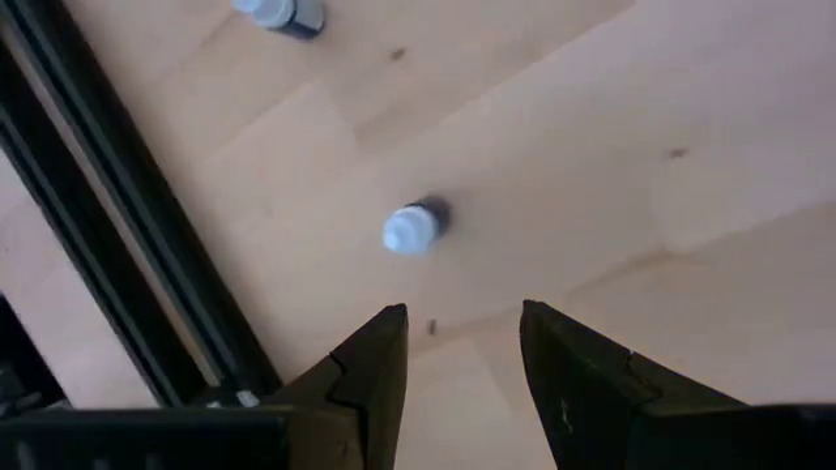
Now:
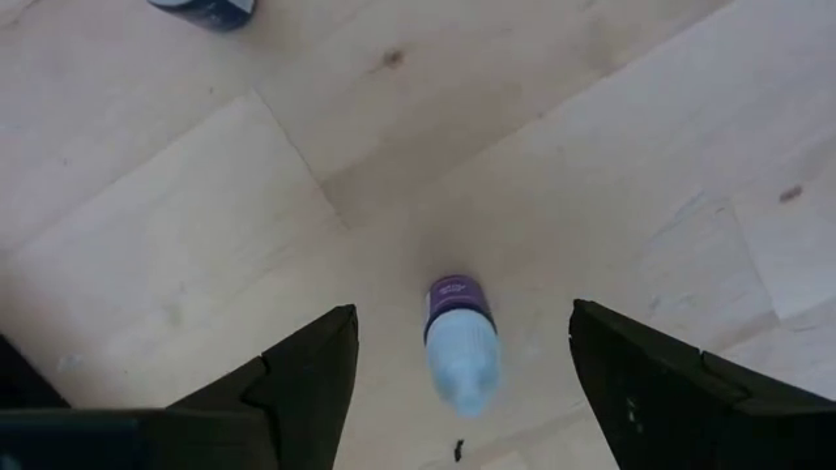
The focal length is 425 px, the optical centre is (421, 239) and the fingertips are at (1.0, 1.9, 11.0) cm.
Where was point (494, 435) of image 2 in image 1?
[457, 319]
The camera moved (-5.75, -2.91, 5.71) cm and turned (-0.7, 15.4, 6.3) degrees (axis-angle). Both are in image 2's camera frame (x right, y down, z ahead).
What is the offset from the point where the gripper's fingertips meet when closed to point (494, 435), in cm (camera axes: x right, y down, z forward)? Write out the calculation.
In image 1: (457, 319)
Lens distortion: small
Corrected for the turn = (457, 319) rotated by (0.7, -15.4, -6.3) degrees = (351, 316)
Parallax in x = 351 − 494 = -143 px
Pixels from centre = 351 − 421 = -70 px
Depth = (focal length × move right − pixels from centre × move ahead) / parallax = (425 × (-5.75) − (-70) × 5.71) / (-143) = (-2443.75 − (-399.7)) / (-143) = -2044.05 / (-143) = 14.3 cm
Right of the camera = (x − centre x) × depth / focal length = (494 − 421) × 14.3 / 425 = 2.5 cm
Down from the camera = (y − centre y) × depth / focal length = (435 − 239) × 14.3 / 425 = 6.6 cm
From the fingertips = (right, down, depth) − fingertips = (2.5, 6.6, 14.3) − (1.0, 1.9, 11.0) = (1.5, 4.7, 3.3) cm
If I closed now, would that point be between the fingertips? no
